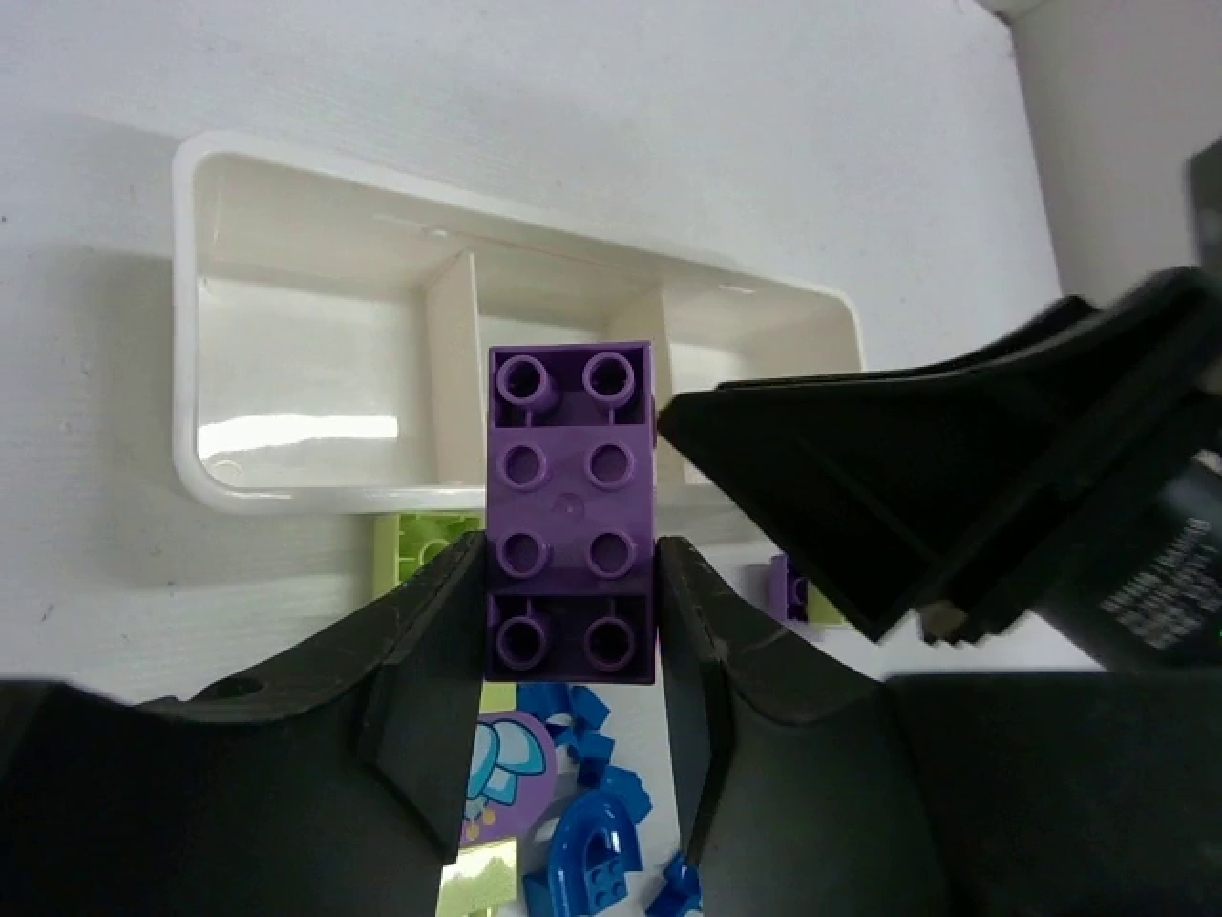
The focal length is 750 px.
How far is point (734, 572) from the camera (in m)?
0.36
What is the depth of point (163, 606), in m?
0.21
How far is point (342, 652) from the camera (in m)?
0.09
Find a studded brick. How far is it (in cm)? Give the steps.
Pixel: (571, 512)
Opposite edges: (570, 344), (570, 681)
Apparent size = 681 − 344 = 337 px
Physical size ≈ 6.3 cm
Distance from the camera = focal length × physical size / apparent size = 750 × 6.3 / 337 = 14.0 cm
